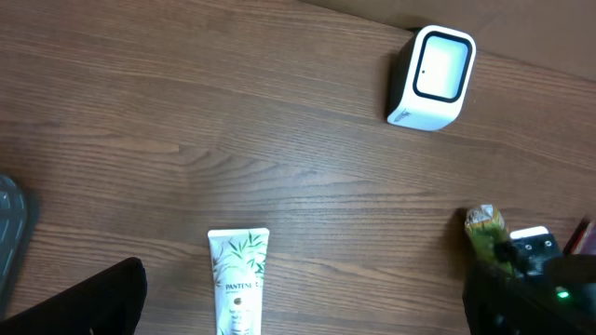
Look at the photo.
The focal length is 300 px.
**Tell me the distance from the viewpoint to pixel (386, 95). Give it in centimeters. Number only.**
46.6

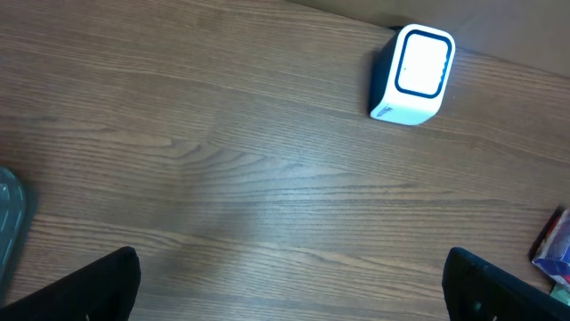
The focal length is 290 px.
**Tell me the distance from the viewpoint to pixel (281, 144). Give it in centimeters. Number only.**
42.5

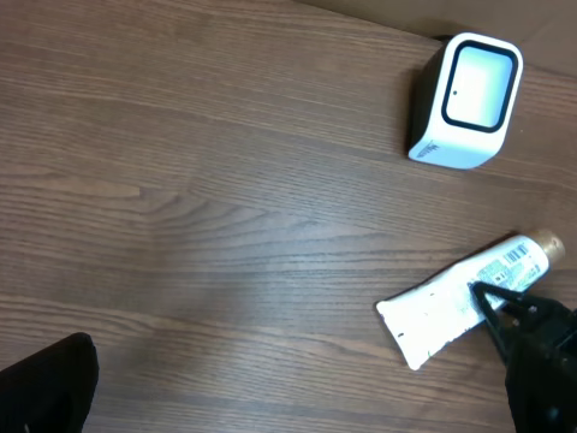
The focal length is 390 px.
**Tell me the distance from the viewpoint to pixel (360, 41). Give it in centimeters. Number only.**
46.8

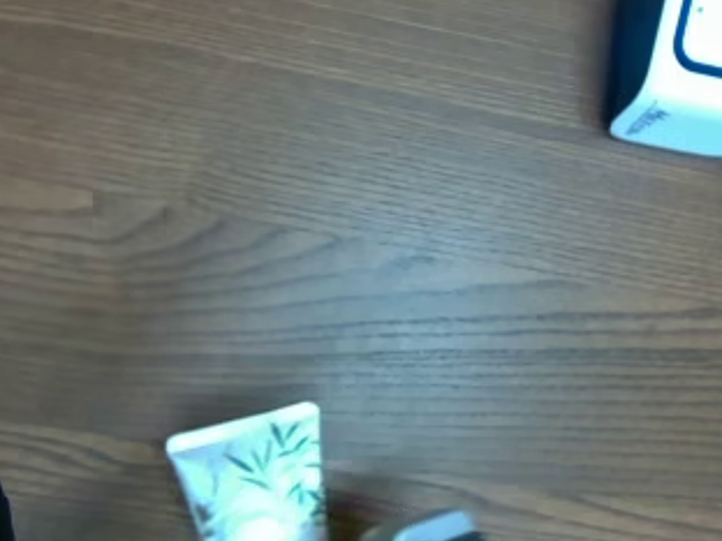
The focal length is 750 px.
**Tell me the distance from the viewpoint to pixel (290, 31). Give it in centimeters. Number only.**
42.9

